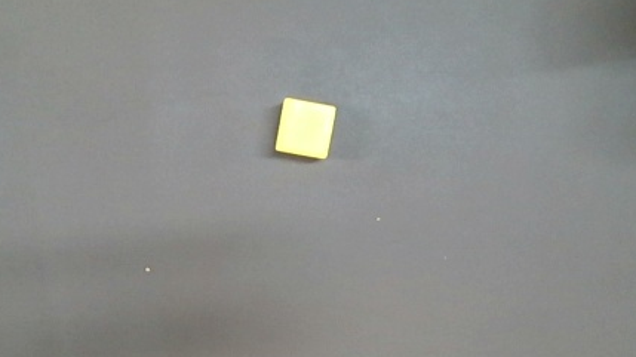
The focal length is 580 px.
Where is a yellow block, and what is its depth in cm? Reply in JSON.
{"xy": [306, 129], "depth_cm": 53.8}
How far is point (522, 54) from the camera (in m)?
0.569
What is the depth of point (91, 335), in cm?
61.4
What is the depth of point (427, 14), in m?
0.563
